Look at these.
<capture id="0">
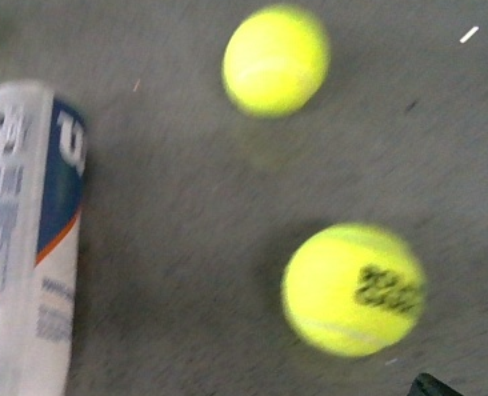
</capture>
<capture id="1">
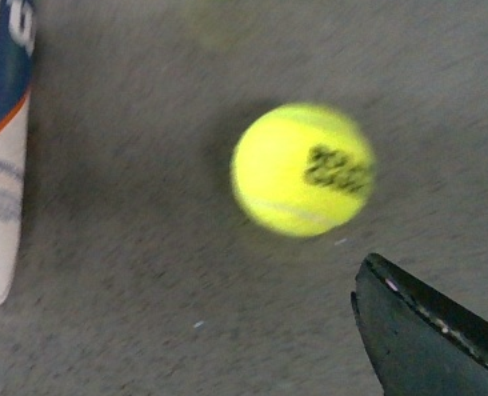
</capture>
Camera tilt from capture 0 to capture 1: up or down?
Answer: Down
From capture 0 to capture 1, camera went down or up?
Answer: Down
